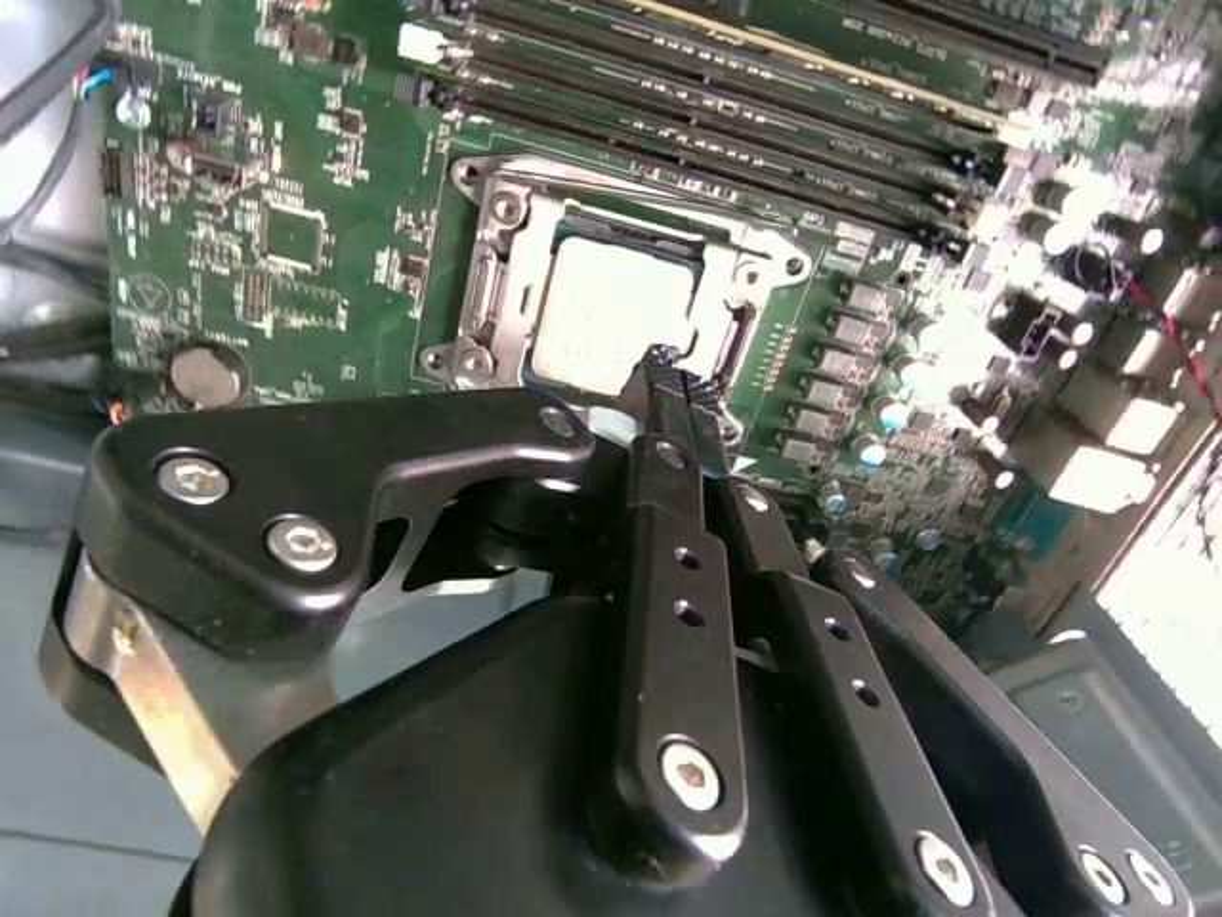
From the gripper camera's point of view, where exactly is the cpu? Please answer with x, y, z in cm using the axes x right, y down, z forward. 0.2, -4.0, 21.5
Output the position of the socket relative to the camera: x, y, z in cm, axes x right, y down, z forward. -3.0, -5.2, 21.1
